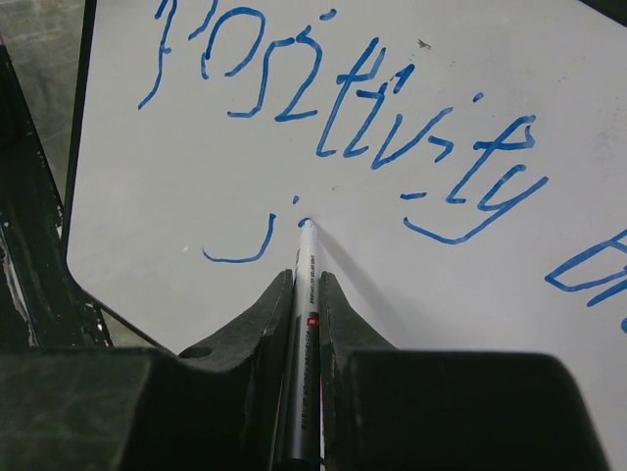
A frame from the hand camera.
Query: In three-dimensional space, how far apart are point <62, 152> and point <602, 90> (centimeters)?
Result: 43 cm
Query: Which object, point <62, 152> or point <602, 90>, has more distance to the camera?
Result: point <62, 152>
Query: Which is nearer to the camera, would you say: point <353, 335> or point <378, 61>?
Result: point <353, 335>
Query: Give me the depth of point <439, 310>. Give it in centimeters.
Result: 19 cm
Query: Let me know the depth of point <218, 218>. Give it in centimeters.
Result: 21 cm
Query: How far away from the viewer does point <216, 235> sit (centimeters)?
Result: 22 cm
